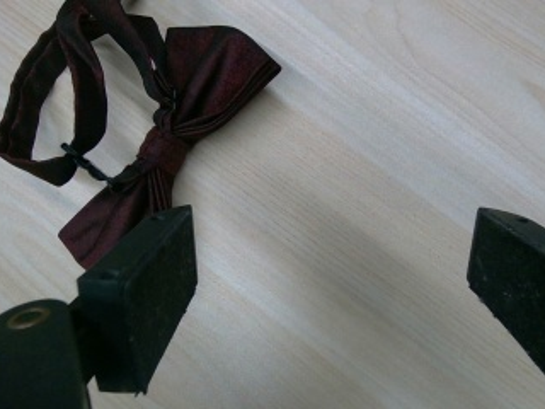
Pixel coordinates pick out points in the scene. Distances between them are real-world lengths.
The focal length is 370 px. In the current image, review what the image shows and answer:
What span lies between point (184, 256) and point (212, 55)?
9.9 centimetres

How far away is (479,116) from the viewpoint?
157 millimetres

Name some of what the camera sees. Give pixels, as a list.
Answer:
- bow tie (157,128)

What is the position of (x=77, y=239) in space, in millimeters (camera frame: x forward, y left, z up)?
(169, 85, -15)

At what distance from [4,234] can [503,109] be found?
23.6 cm

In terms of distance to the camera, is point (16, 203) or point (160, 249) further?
point (16, 203)

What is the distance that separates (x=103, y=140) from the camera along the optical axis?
0.590 ft

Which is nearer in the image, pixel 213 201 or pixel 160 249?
pixel 160 249

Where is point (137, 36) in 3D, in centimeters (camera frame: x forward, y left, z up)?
(15.0, 5.3, 6.6)

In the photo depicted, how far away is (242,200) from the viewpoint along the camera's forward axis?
6.64 inches

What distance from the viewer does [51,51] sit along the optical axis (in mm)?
182

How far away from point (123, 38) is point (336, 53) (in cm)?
9.0

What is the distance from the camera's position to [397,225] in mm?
159

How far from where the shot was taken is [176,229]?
3.39 inches

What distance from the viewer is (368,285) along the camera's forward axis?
159 millimetres

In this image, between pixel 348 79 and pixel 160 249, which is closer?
pixel 160 249

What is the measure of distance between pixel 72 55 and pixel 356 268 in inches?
5.79

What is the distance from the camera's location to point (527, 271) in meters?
0.075
